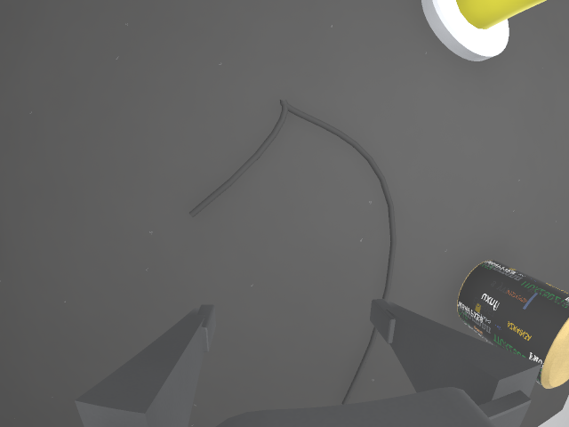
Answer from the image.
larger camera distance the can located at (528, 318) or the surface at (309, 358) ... surface at (309, 358)
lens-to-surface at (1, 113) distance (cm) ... 18.8
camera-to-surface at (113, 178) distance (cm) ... 21.0
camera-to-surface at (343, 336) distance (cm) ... 24.8
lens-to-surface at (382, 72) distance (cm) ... 22.0
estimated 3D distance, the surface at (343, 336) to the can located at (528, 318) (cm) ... 14.9
